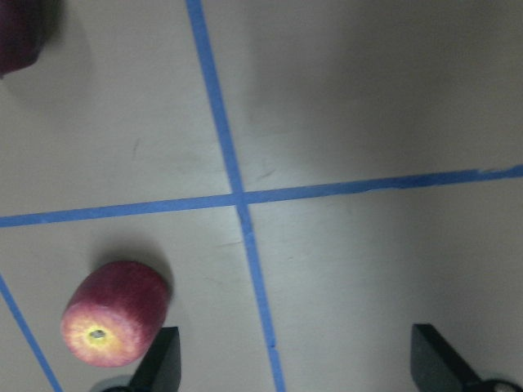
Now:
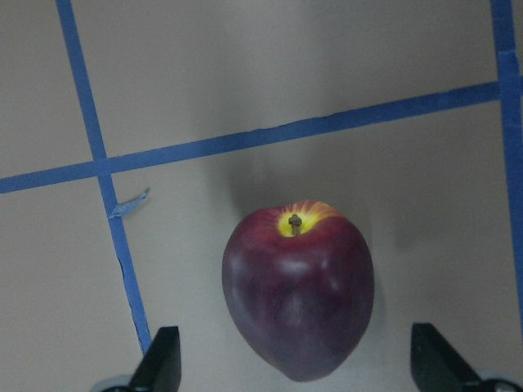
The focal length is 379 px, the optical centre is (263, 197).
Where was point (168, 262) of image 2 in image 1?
out of view
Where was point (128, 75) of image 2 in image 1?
out of view
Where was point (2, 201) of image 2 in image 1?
out of view
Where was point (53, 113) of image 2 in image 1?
out of view
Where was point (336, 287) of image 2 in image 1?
out of view
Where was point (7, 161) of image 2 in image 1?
out of view
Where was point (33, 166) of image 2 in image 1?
out of view
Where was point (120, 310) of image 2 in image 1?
out of view
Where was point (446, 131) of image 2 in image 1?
out of view
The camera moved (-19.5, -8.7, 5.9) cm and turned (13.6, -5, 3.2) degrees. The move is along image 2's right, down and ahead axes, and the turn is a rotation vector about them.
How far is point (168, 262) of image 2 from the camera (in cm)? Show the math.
In image 1: out of view, so can't triangulate
Depth ≈ 24.9 cm
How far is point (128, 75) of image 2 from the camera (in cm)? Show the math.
In image 1: out of view, so can't triangulate
Depth ≈ 23.3 cm
